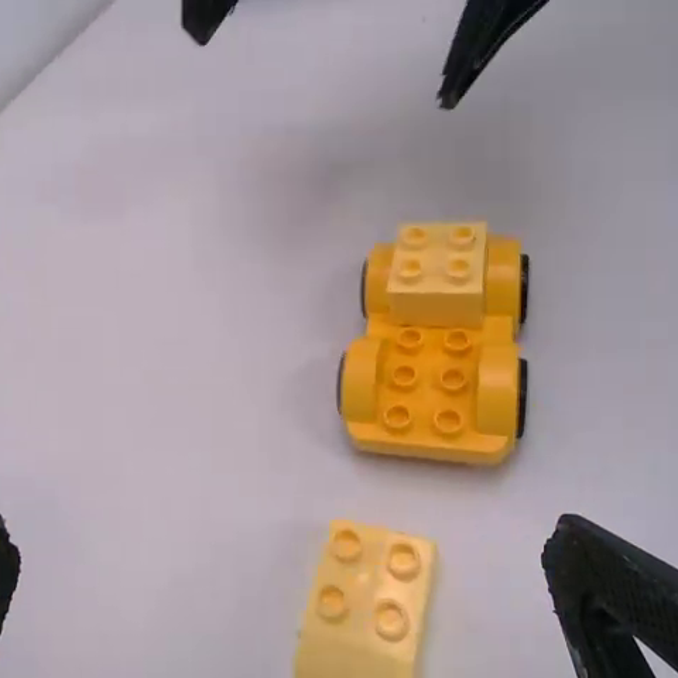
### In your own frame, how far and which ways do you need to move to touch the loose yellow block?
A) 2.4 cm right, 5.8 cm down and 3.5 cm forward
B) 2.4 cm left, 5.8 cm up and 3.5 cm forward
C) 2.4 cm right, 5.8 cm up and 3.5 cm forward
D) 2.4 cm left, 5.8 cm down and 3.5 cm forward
A) 2.4 cm right, 5.8 cm down and 3.5 cm forward

